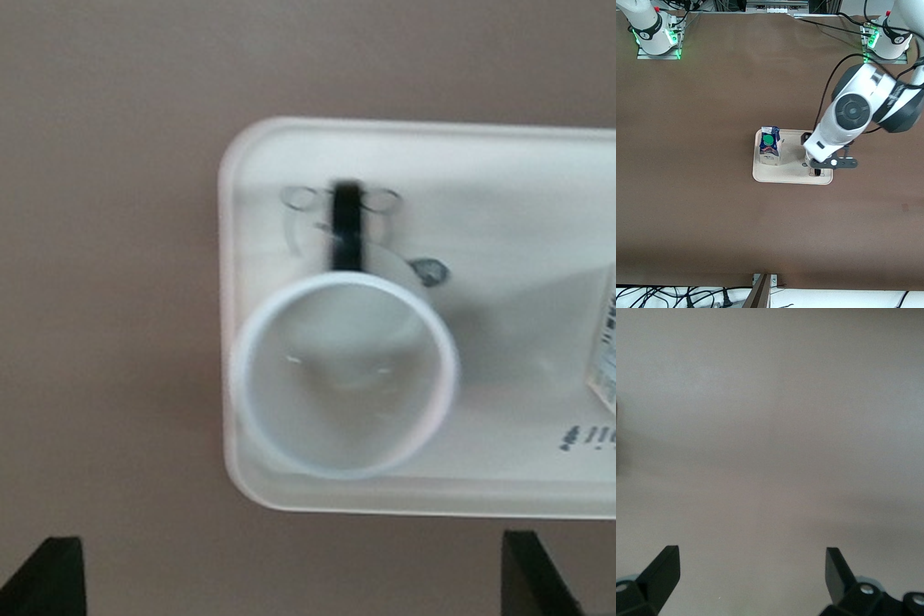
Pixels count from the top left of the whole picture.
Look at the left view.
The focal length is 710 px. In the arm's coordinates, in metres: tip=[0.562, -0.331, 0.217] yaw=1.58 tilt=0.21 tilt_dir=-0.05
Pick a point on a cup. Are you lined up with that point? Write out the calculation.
Cup: pixel (344, 377)
Going straight down, the gripper lands at: (326, 276)
Gap right in the picture ~ 0.008 m
Gap up in the picture ~ -0.057 m
Picture right, in the arm's axes = (cos(yaw), sin(yaw)) = (cos(1.58), sin(1.58)) = (-0.009, 1.000)
Picture up, in the arm's axes = (-sin(yaw), cos(yaw)) = (-1.000, -0.009)
Move = gap right * picture right + gap up * picture up = 0.008 * (-0.009, 1.000) + (-0.057) * (-1.000, -0.009) = (0.057, 0.009) m
Target = tip + move = (0.562, -0.331) + (0.057, 0.009) = (0.619, -0.322) m
Length of the move = sqrt(0.057**2 + 0.009**2) = 0.058 m
Lined up (within 0.02 m)? 0.058 >= 0.02, so no
